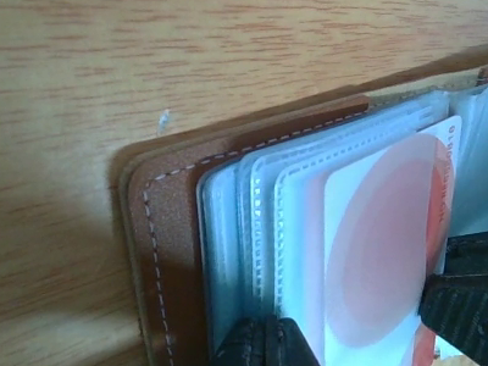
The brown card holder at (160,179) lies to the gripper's left.
